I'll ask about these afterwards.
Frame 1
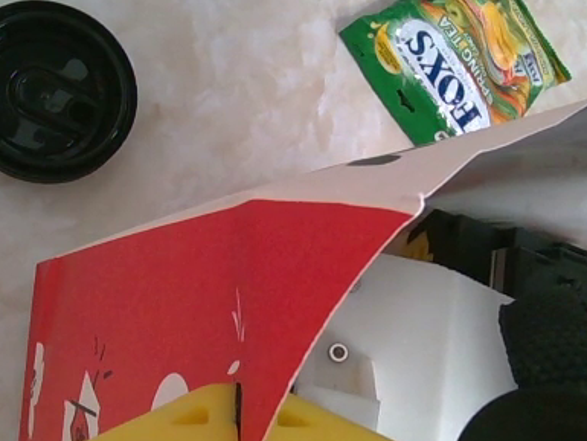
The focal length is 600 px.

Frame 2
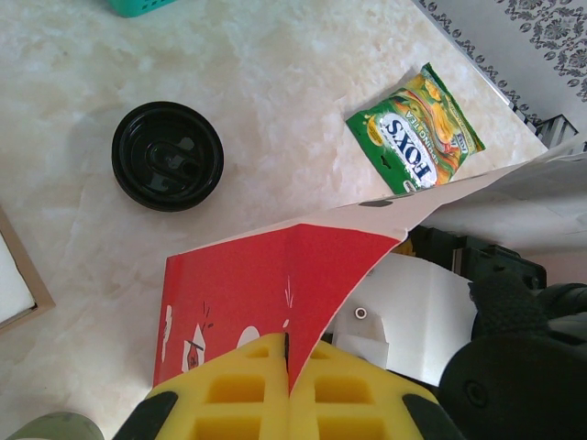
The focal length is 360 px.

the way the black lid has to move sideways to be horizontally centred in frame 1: right.
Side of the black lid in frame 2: left.
